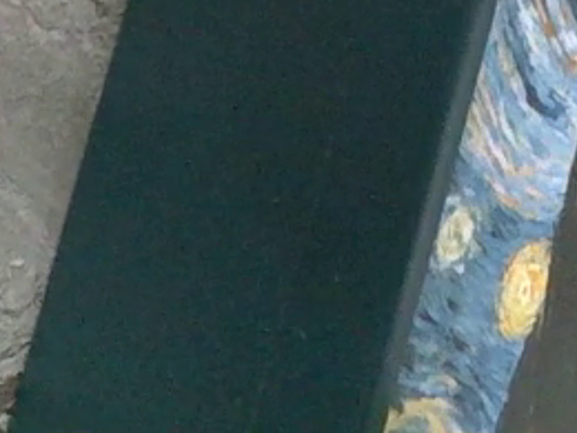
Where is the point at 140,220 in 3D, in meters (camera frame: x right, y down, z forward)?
(-0.021, 0.001, 0.124)

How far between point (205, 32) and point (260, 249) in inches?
1.37

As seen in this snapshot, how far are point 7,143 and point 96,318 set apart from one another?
3.2 centimetres

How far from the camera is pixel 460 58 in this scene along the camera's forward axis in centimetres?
8.8

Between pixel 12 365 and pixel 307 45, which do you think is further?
pixel 12 365

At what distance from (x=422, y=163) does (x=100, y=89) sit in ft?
0.24

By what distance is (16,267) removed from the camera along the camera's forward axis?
140 mm

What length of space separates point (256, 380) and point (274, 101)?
33mm

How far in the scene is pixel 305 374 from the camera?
3.75 inches

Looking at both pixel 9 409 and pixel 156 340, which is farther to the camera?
pixel 9 409

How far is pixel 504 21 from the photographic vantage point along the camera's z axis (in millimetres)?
90

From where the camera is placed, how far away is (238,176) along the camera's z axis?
0.11m

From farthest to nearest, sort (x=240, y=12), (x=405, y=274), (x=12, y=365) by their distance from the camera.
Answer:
1. (x=12, y=365)
2. (x=240, y=12)
3. (x=405, y=274)

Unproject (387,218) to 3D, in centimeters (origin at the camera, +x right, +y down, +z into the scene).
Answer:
(1.0, 0.0, 9.1)

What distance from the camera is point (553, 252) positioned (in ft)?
0.34

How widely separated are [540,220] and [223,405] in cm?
4.2

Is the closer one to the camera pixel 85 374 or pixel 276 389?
pixel 276 389

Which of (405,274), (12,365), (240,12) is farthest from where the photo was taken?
(12,365)

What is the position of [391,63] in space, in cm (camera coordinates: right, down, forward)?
(1.1, -1.7, 9.4)

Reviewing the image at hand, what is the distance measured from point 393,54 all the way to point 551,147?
0.02 metres

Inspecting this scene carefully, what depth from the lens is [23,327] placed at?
14.3 cm

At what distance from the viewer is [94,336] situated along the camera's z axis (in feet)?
0.42

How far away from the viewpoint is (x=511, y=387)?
102 mm
